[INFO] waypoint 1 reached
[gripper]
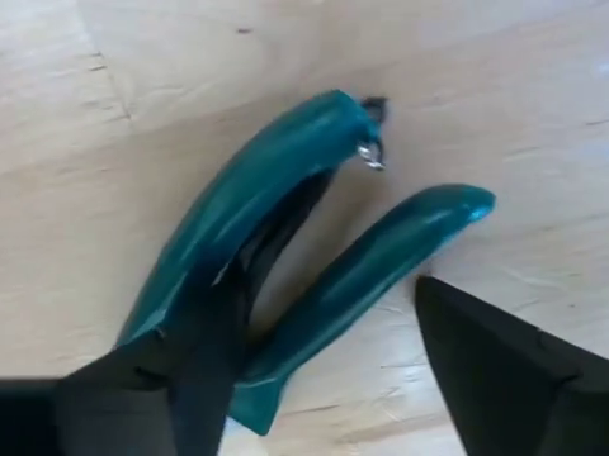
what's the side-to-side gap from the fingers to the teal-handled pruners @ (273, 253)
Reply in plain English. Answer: About 1.6cm to the left.
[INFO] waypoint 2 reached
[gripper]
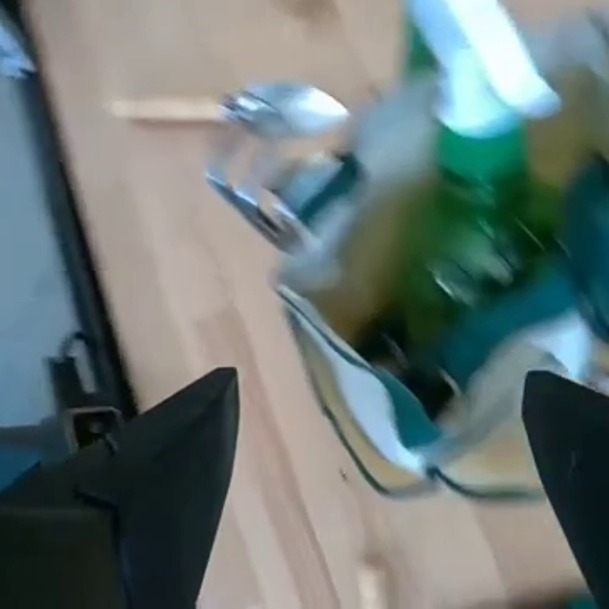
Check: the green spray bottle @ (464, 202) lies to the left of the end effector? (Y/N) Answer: N
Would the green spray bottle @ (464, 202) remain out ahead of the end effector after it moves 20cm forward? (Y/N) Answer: N
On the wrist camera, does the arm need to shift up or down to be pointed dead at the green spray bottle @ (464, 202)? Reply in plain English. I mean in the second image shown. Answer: Up, as the camera sees it.
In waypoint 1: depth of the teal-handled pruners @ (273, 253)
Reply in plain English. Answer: 9.7cm, roughly.
